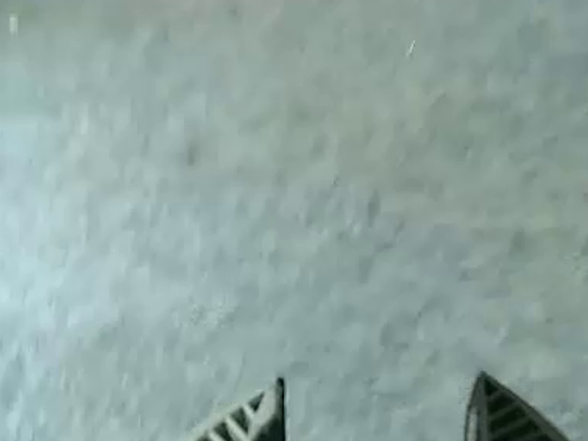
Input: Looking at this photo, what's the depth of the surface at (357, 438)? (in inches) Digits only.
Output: 7.8
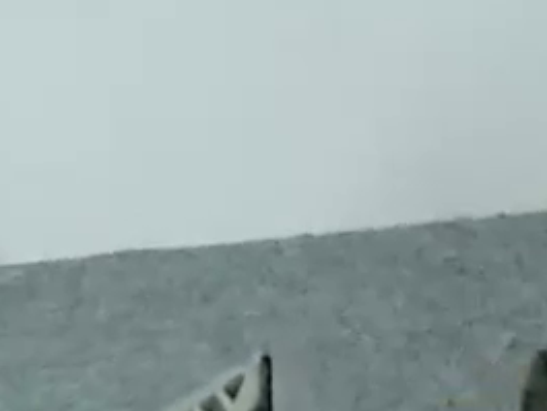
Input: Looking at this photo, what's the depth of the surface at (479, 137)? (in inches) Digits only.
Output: 23.4
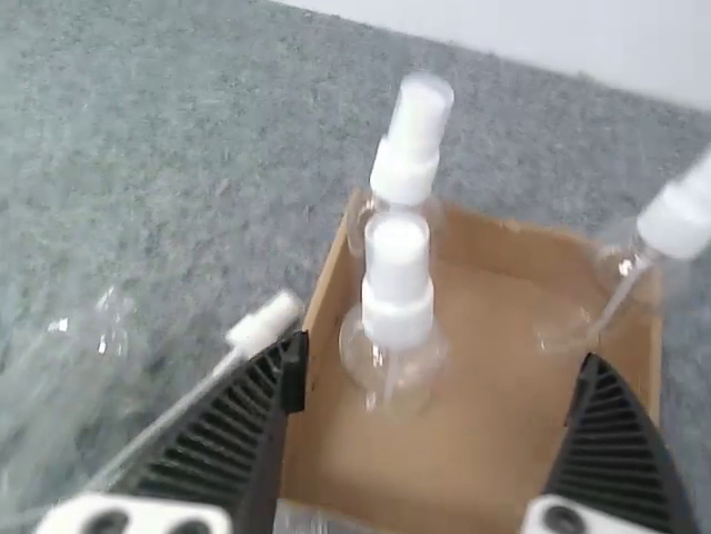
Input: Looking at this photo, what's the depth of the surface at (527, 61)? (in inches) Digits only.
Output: 19.0
